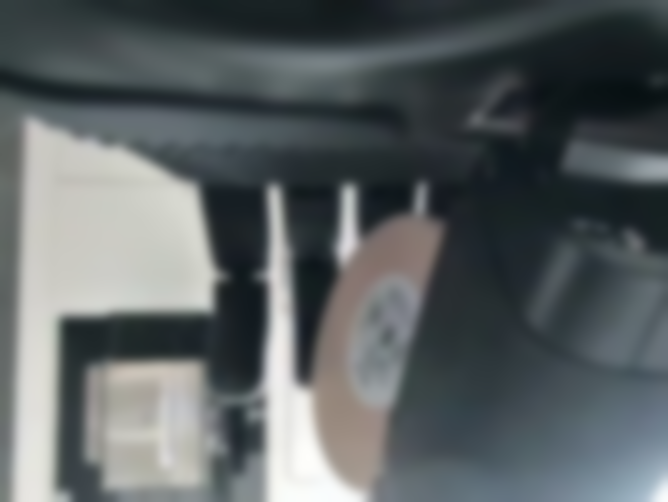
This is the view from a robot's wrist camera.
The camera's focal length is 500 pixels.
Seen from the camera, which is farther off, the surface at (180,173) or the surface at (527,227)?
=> The surface at (180,173).
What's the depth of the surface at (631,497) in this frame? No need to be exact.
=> 7cm.
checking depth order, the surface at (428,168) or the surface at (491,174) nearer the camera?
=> The surface at (491,174).
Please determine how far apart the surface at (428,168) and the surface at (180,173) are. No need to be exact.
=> 5cm.
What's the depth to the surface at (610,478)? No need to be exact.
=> 7cm.
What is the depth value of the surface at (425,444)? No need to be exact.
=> 8cm.
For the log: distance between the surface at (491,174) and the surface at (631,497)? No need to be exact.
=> 5cm.
